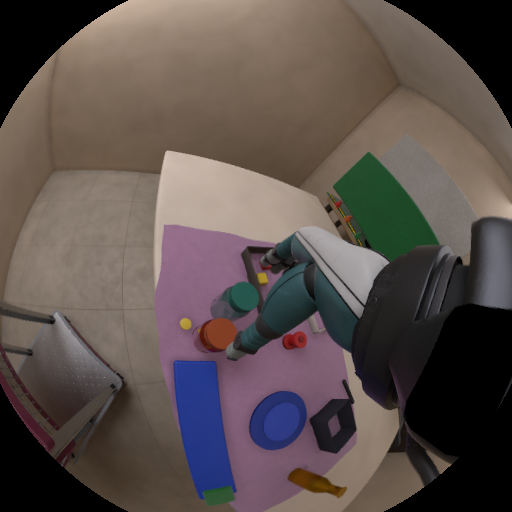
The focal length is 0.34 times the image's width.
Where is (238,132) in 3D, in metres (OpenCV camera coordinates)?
(-0.166, -1.170, 1.339)

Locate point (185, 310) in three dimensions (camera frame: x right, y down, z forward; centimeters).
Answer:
(-16.1, 12.4, 35.7)

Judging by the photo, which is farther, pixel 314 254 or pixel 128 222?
pixel 128 222

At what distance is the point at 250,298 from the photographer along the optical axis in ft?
1.063

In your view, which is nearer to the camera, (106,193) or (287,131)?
(106,193)

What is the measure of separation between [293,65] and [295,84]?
0.655 ft

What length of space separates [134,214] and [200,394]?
4.459 ft

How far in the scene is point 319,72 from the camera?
830mm

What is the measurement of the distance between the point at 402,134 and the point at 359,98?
604 mm

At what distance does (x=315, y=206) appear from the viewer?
1.099 metres

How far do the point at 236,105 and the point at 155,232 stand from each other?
4.596 feet

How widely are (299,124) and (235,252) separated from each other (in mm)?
1667

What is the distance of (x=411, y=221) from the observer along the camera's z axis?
0.699 meters

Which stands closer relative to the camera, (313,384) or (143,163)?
(313,384)

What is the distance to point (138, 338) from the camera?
2.481 ft

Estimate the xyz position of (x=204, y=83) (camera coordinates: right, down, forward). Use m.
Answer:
(-0.401, -1.342, 0.815)

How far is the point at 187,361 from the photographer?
290 millimetres

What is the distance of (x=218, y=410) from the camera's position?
25.4cm

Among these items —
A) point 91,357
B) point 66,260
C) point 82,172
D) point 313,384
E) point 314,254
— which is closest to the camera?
point 314,254

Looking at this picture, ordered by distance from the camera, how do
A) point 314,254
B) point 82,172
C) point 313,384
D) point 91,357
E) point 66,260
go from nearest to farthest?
point 314,254 → point 313,384 → point 91,357 → point 66,260 → point 82,172

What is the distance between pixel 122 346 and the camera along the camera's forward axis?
26.57 inches

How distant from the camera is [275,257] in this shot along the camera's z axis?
0.181 metres

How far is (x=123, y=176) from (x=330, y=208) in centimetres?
192.9
